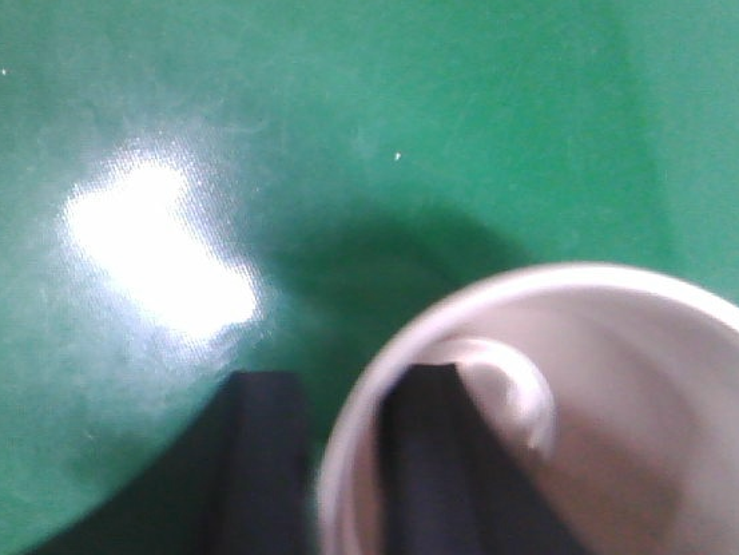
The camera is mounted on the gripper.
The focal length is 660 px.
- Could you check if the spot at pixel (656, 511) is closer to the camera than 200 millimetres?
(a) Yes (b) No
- (a)
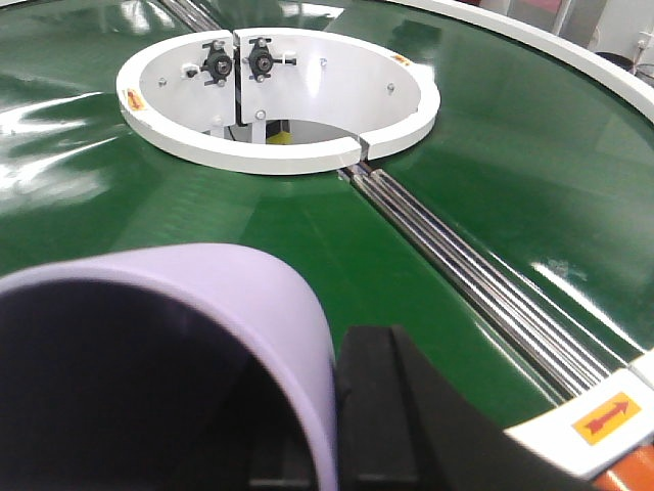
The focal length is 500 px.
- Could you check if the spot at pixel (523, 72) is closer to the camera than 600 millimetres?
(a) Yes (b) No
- (b)
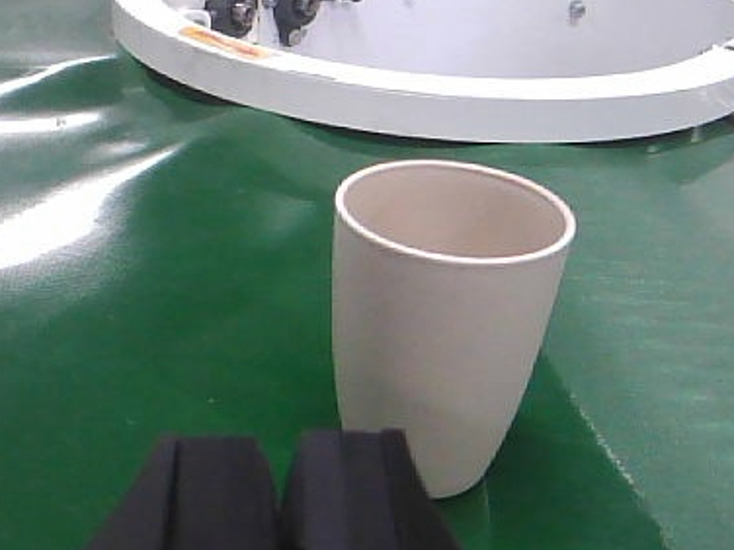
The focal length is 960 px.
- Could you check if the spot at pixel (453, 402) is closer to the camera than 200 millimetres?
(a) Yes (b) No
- (b)
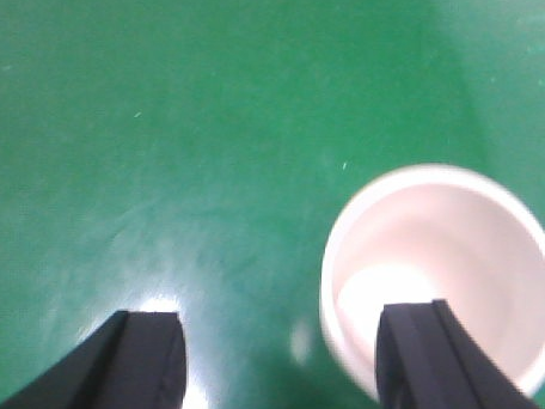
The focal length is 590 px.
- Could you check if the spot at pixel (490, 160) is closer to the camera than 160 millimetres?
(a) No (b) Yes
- (a)
